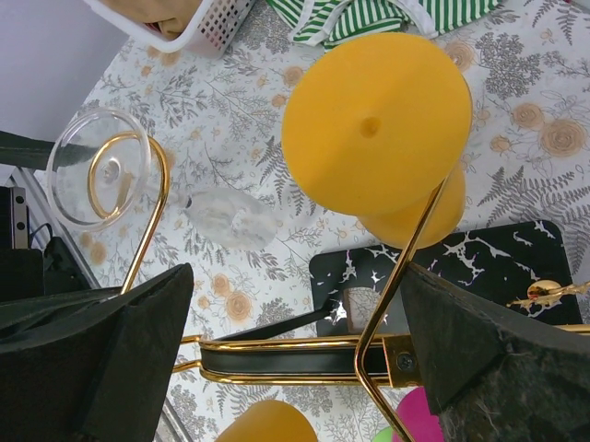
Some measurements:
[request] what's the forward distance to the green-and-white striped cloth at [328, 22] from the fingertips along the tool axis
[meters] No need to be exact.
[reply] 0.41 m
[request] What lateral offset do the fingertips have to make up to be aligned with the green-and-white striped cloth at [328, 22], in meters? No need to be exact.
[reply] right by 0.04 m
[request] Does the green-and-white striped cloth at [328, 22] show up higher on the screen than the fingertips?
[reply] yes
